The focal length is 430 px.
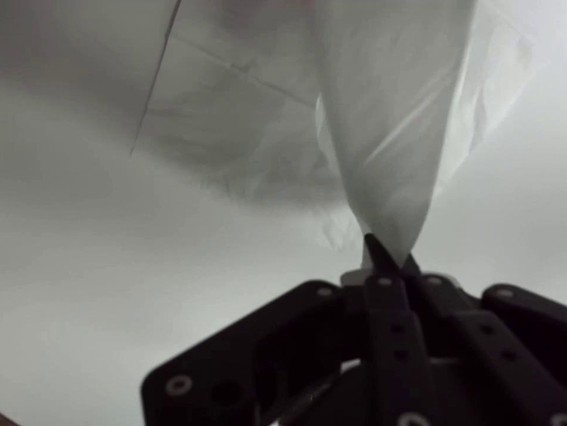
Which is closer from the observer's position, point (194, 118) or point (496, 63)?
point (496, 63)

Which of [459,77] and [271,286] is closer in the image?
[459,77]

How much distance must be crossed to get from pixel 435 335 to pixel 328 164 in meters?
0.226

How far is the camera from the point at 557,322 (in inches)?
4.10

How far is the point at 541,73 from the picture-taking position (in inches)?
10.75

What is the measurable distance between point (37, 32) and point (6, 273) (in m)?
0.233

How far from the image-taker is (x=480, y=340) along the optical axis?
0.091 meters

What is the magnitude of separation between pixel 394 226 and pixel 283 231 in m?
0.206

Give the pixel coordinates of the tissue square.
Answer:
[394, 129]

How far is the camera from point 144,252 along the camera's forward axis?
38.6 cm

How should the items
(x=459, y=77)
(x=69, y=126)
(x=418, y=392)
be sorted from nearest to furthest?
(x=418, y=392)
(x=459, y=77)
(x=69, y=126)

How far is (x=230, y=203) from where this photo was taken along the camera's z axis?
350mm

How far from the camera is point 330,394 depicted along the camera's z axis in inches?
3.42

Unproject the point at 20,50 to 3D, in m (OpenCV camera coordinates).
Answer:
(-0.172, -0.107, 0.296)

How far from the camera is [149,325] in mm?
438

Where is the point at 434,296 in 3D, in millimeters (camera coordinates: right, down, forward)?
(42, 23, 118)

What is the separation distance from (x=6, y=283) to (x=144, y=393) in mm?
411

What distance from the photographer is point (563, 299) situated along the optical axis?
378mm
